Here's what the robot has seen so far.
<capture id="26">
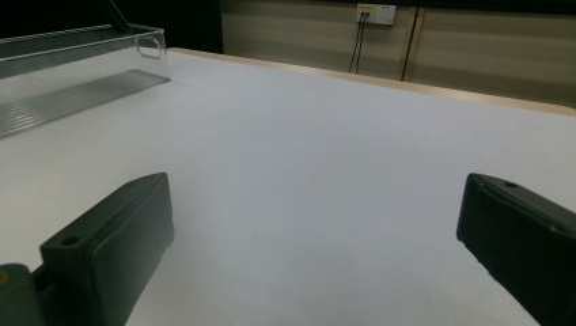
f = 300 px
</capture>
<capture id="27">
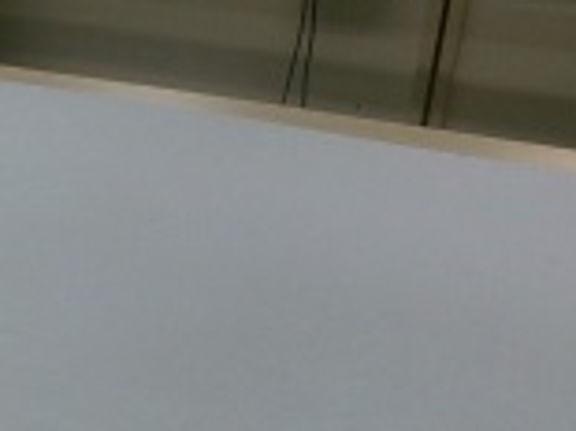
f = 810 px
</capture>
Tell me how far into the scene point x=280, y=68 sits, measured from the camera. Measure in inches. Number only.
63.8
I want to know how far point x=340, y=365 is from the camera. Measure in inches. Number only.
10.5
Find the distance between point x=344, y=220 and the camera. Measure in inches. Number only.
14.5
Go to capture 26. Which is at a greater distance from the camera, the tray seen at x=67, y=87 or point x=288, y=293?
tray seen at x=67, y=87
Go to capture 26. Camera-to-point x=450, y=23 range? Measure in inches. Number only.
49.9
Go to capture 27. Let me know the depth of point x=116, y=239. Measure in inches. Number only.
13.2
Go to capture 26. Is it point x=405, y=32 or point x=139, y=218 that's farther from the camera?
point x=405, y=32
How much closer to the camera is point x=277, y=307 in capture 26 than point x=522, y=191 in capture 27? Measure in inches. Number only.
10.3
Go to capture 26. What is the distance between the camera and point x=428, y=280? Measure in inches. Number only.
6.6
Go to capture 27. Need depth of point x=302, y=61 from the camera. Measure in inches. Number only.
63.2
